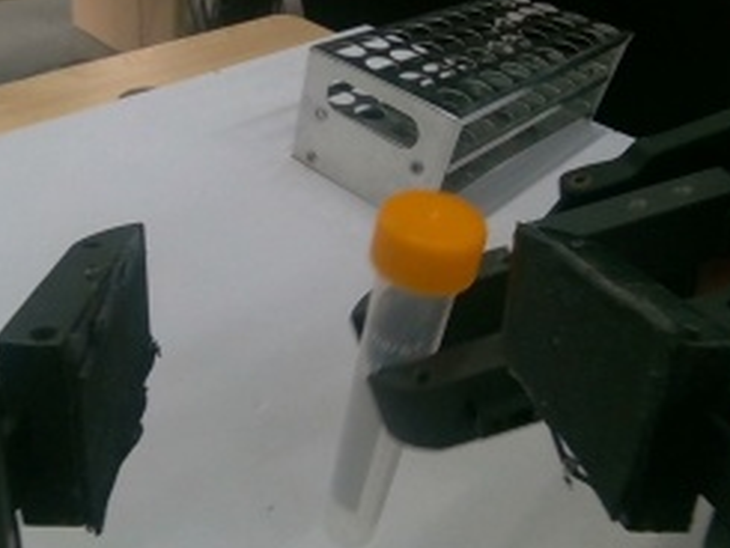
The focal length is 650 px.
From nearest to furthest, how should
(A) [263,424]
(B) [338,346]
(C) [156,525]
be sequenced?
(C) [156,525]
(A) [263,424]
(B) [338,346]

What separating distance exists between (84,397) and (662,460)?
68mm

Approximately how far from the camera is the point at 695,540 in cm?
26.2

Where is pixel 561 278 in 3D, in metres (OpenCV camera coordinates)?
(0.027, 0.001, 0.097)

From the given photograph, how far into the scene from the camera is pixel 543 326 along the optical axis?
0.101m

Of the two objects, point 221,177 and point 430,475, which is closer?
point 430,475

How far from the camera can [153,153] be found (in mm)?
386

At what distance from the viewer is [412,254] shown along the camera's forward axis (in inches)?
4.82

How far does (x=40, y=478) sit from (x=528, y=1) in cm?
53.1

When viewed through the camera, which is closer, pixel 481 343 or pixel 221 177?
pixel 481 343

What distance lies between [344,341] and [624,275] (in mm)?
219

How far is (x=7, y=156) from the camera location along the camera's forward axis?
0.352 m

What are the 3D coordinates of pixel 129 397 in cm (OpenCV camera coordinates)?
(-3.4, 1.8, 9.0)

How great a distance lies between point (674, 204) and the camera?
16.7 centimetres

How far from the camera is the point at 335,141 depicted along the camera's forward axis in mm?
388

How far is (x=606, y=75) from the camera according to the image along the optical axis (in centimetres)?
50.7

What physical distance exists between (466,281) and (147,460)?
0.160 metres

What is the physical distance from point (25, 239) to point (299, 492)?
18.8 centimetres

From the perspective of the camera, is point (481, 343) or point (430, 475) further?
point (430, 475)

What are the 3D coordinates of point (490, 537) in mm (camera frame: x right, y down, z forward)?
(44, 94, 243)

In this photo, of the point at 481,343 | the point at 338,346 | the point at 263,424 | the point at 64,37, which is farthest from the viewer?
the point at 64,37

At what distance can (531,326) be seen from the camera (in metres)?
0.105

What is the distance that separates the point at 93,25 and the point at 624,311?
2.303 meters
